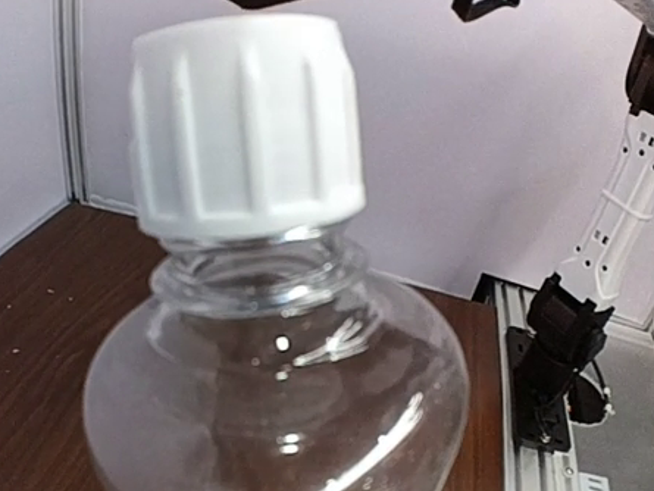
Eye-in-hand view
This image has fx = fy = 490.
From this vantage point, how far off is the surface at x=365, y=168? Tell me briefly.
Roughly 69.8 cm.
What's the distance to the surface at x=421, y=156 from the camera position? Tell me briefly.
Close to 67.4 cm.
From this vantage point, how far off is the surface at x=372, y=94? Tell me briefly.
About 64.7 cm.
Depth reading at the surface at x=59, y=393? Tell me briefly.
Around 43.5 cm.
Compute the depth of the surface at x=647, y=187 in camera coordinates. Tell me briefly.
About 38.3 cm.
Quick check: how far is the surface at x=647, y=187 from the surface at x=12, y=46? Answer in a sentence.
That's roughly 79.4 cm.
